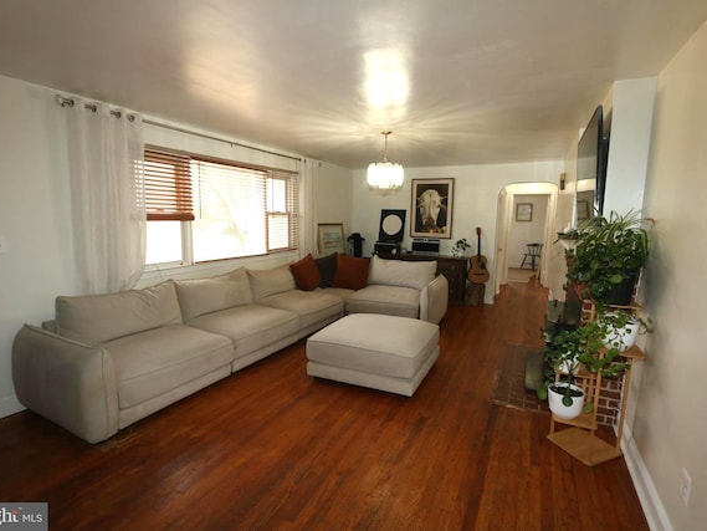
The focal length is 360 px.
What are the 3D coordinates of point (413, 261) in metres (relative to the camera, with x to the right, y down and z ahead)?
(0.91, -0.06, 5.42)

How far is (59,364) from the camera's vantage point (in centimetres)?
219

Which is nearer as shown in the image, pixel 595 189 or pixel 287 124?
pixel 595 189

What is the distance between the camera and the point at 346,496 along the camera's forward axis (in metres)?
1.80

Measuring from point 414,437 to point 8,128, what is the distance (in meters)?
3.36

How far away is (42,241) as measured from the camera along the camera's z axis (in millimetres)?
2635

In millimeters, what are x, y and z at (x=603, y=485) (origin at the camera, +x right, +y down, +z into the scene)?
(1320, 1160, 1874)

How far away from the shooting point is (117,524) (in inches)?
64.4

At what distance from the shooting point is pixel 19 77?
2.41 metres

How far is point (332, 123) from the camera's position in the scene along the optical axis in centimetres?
334

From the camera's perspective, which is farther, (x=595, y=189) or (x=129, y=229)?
(x=129, y=229)

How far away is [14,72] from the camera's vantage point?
2315 millimetres

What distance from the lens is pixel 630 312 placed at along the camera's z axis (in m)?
2.08

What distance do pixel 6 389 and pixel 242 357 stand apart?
61.8 inches

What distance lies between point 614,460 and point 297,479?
182cm

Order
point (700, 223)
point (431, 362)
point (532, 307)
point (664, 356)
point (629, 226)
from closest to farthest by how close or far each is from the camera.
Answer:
point (700, 223), point (664, 356), point (629, 226), point (431, 362), point (532, 307)

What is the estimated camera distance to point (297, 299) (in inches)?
163

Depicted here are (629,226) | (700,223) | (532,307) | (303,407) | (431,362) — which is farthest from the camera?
(532,307)

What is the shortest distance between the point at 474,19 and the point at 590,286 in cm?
151

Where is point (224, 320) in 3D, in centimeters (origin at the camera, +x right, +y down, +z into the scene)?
(-118, 50, 330)

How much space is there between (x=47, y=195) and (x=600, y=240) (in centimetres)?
365

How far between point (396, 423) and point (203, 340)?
161cm

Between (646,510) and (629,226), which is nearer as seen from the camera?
(646,510)
